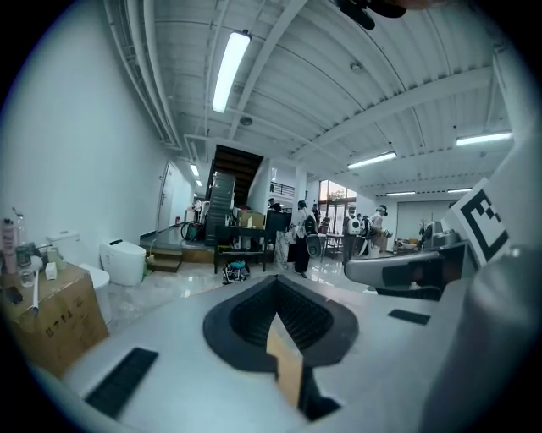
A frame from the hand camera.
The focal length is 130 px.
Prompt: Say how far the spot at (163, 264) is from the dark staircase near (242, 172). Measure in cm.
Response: About 307.3 cm apart.

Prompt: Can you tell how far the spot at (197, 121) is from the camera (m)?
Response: The spot at (197, 121) sits about 2.038 m away.

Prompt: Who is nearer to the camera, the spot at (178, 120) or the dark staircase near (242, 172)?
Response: The spot at (178, 120), it seems.

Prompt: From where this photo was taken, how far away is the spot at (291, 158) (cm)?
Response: Estimated at 325.0 cm.

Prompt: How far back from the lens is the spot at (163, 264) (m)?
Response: Its depth is about 1.671 m.

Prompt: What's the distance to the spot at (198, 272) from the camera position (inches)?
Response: It's 75.5 in away.

